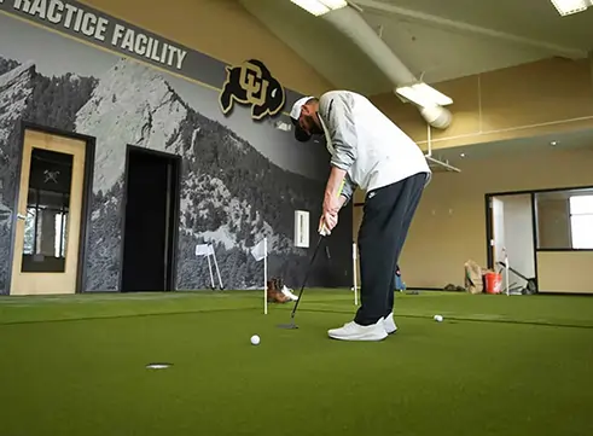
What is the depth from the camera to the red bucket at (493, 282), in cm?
936.7
